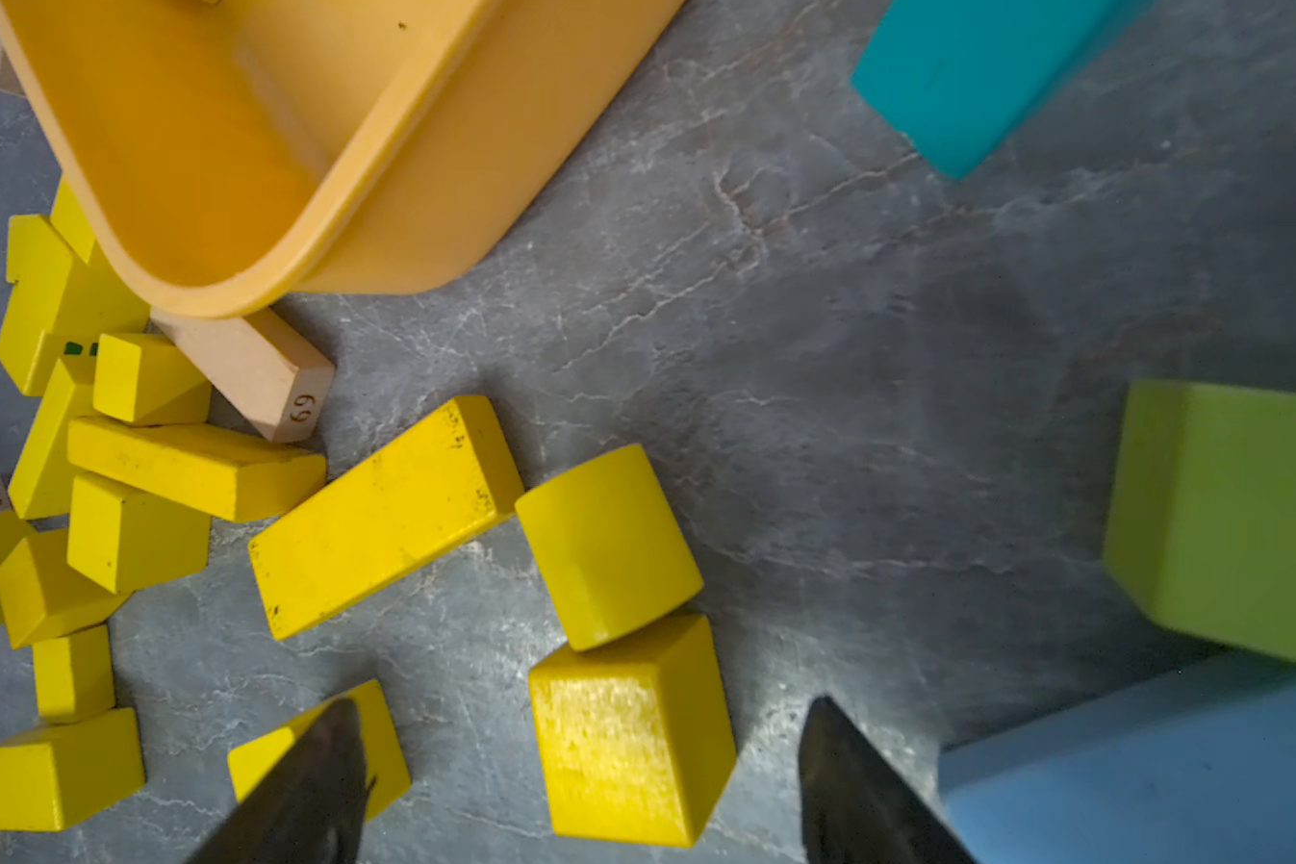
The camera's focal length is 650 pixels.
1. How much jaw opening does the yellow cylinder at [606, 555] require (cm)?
2.9 cm
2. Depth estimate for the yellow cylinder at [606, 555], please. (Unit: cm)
12.5 cm
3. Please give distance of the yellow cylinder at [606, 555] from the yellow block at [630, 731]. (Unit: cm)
2.9 cm
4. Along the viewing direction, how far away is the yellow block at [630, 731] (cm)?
11.9 cm
